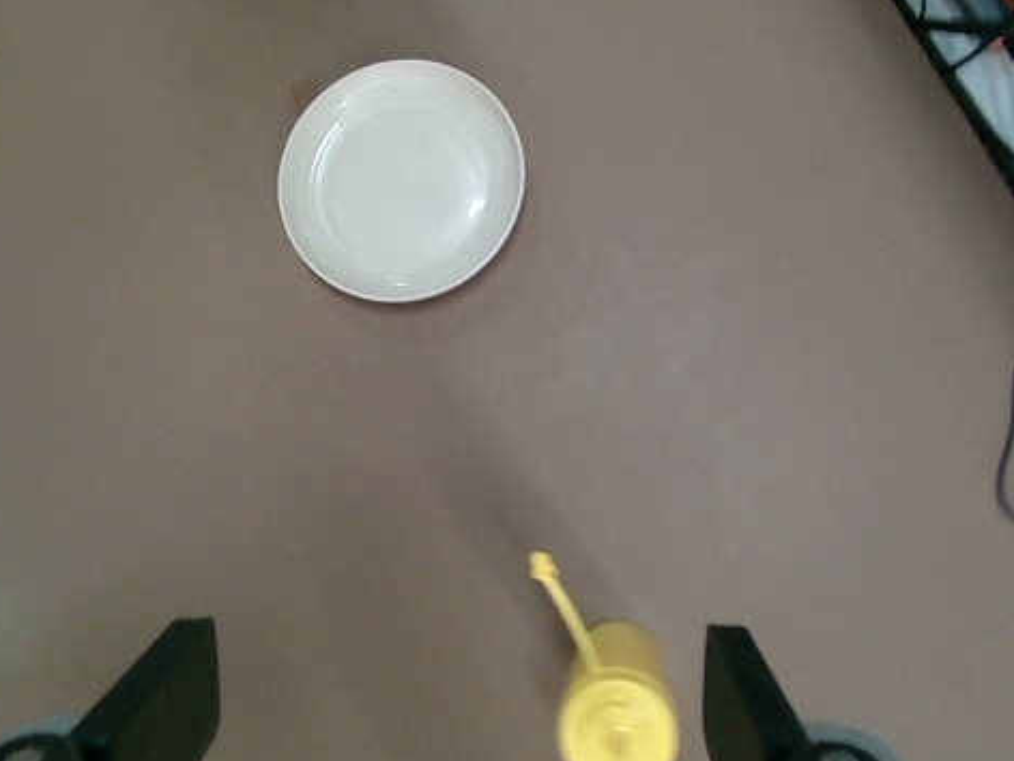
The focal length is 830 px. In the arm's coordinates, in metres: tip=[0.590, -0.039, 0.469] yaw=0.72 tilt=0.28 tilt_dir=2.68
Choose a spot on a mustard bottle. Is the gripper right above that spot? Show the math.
Mustard bottle: at (613, 723)
Spot straight below the gripper: (573, 508)
Gap right in the picture ~ 0.027 m
Gap up in the picture ~ -0.105 m
Picture right, in the arm's axes = (cos(yaw), sin(yaw)) = (cos(0.72), sin(0.72)) = (0.752, 0.659)
Picture up, in the arm's axes = (-sin(yaw), cos(yaw)) = (-0.659, 0.752)
Move = gap right * picture right + gap up * picture up = 0.027 * (0.752, 0.659) + (-0.105) * (-0.659, 0.752) = (0.089, -0.061) m
Target = tip + move = (0.590, -0.039) + (0.089, -0.061) = (0.679, -0.100) m
Distance to move = sqrt(0.089**2 + (-0.061)**2) = 0.108 m
Lined up (within 0.02 m)? 0.108 >= 0.02, so no
